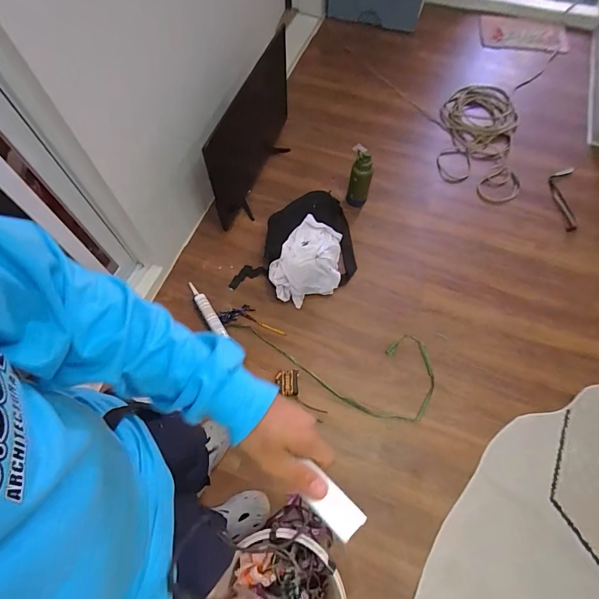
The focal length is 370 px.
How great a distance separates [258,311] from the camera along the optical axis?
145.2cm

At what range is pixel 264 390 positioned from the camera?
377 millimetres

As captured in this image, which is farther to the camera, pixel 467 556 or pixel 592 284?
pixel 592 284

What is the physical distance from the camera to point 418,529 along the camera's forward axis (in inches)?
44.43

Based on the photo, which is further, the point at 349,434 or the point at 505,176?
the point at 505,176

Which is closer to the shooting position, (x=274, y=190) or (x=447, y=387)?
(x=447, y=387)

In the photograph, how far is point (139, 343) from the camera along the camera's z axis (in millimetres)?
331

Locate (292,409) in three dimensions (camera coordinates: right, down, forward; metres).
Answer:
(-0.007, 0.114, 0.378)

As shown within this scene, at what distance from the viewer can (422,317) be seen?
1.462 m

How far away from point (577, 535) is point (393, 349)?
0.781 metres

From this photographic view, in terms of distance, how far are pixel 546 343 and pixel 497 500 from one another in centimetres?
62.8

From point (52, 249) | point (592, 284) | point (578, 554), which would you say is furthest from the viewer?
point (592, 284)

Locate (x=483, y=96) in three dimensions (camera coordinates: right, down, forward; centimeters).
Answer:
(109.6, -120.7, 217.0)

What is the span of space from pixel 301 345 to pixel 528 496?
904 mm

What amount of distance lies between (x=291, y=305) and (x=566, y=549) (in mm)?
1186

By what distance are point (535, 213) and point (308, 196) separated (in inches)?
43.33

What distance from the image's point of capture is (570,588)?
3.585ft

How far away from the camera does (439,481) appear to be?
1.174 meters

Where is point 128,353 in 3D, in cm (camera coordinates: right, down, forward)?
(-15.4, 4.9, 32.8)

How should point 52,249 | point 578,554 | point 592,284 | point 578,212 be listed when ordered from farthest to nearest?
point 578,212 → point 592,284 → point 578,554 → point 52,249

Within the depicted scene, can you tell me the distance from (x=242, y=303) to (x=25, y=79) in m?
0.910

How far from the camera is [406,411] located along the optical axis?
50.22 inches

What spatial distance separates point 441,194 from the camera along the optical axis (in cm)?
181.2
